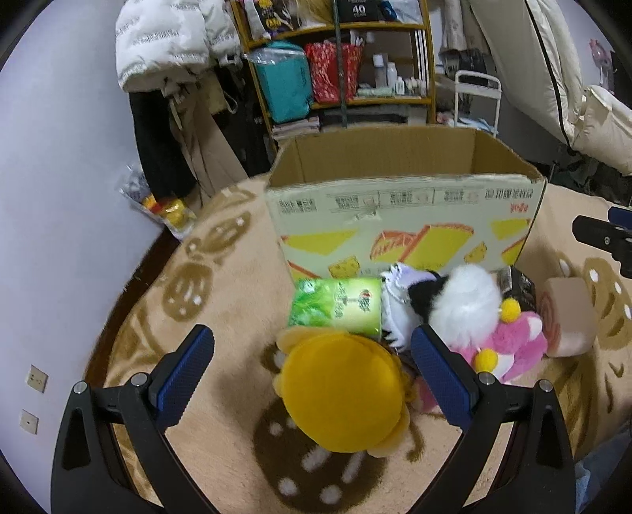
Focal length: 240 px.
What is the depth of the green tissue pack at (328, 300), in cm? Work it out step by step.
Real size ≈ 7.3 cm
Edges: (294, 296), (381, 308)
Size in pixels = sqrt((381 - 294)^2 + (308 - 296)^2) = 88 px
Distance from the camera = focal length * real size / size in pixels = 240 * 7.3 / 88 = 19.9 cm
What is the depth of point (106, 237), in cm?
74.4
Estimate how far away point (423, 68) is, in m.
0.746
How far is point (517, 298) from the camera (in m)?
0.163
